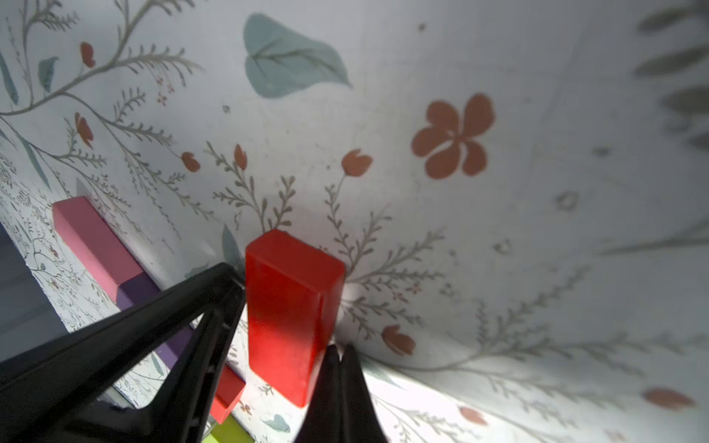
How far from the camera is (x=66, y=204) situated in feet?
0.48

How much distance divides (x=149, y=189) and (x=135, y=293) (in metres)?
0.07

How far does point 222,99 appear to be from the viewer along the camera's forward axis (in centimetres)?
7.7

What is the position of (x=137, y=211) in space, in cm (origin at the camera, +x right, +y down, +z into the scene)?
(-10.8, -0.3, 13.1)

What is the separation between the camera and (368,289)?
79mm

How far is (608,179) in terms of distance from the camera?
0.04 m

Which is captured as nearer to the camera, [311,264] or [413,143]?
[413,143]

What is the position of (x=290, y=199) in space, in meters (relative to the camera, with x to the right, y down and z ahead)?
(-0.017, -0.005, 0.080)

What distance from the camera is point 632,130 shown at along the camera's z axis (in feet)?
0.13

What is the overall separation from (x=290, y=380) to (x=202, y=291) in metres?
0.04

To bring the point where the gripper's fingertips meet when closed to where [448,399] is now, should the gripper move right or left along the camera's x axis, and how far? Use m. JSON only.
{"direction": "right", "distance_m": 0.033}

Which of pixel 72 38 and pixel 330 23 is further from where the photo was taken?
pixel 72 38

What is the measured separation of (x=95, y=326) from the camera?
0.06 m

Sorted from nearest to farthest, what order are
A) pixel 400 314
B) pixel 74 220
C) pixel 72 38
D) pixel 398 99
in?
pixel 398 99 → pixel 400 314 → pixel 72 38 → pixel 74 220

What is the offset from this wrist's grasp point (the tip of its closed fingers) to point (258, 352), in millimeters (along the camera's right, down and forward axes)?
(-34, -1, 2)

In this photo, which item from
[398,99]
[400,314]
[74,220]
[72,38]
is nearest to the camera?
[398,99]

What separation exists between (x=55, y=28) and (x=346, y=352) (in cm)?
17.2

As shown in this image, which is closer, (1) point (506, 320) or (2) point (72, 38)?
(1) point (506, 320)

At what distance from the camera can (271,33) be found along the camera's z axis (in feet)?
0.20

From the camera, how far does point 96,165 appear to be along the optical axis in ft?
0.44

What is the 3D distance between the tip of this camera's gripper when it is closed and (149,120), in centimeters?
11.5

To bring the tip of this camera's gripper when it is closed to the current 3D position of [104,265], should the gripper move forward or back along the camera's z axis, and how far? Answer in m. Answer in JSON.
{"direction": "forward", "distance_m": 0.050}

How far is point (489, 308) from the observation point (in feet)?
0.21

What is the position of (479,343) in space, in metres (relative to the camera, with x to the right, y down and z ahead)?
(0.037, 0.032, 0.067)

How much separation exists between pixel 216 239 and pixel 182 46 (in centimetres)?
6.6

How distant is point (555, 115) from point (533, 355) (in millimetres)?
53

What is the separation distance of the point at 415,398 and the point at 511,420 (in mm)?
28
